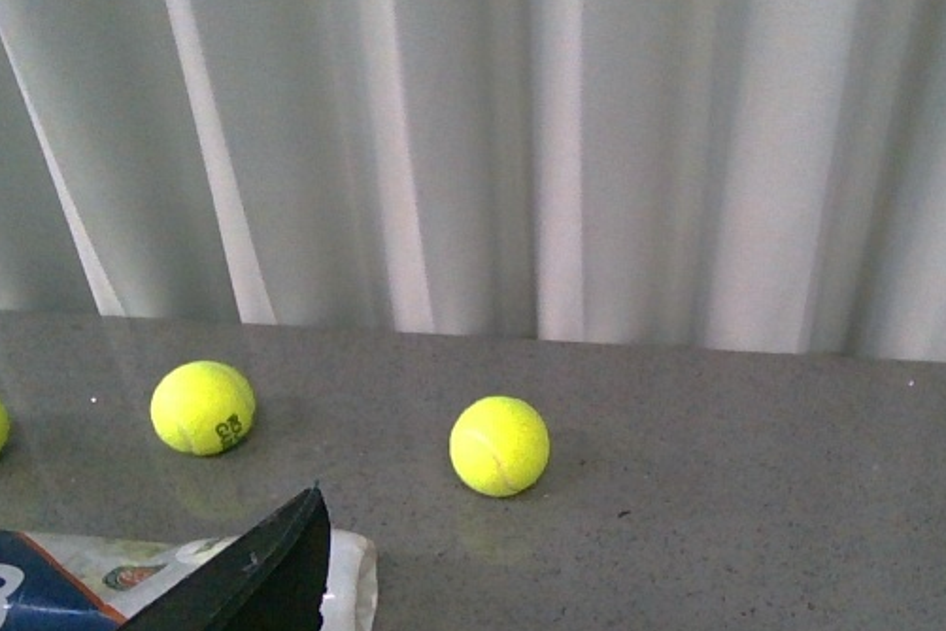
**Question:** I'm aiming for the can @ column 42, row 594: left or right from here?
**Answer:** In this image, the can @ column 42, row 594 sits on the gripper's left.

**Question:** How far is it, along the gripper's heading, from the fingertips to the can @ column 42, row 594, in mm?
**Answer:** The gripper's remaining advance to be level with the can @ column 42, row 594 is 173 mm.

